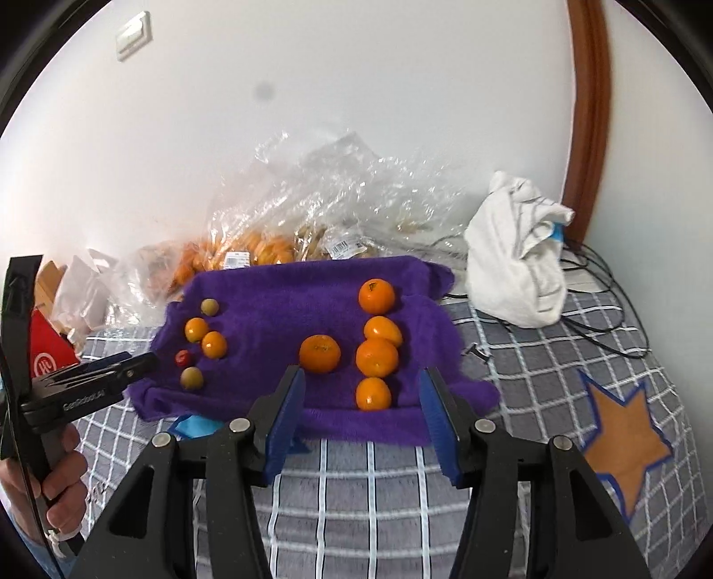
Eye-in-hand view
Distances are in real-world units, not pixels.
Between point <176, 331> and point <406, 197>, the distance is 38.4 centimeters.
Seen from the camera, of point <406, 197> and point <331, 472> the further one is point <406, 197>.
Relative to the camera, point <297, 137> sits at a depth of 37.4 centimeters.
